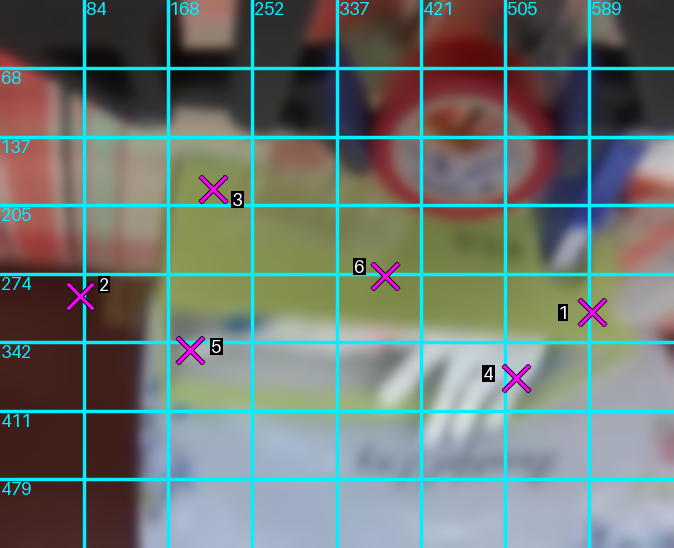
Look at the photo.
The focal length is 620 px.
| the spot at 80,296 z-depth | 17 inches |
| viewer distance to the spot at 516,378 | 17 inches |
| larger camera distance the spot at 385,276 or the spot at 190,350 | the spot at 190,350 |
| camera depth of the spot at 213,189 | 13 inches |
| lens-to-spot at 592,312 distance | 14 inches |
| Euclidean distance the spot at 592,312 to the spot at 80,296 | 14 inches |
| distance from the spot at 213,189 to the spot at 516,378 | 10 inches |
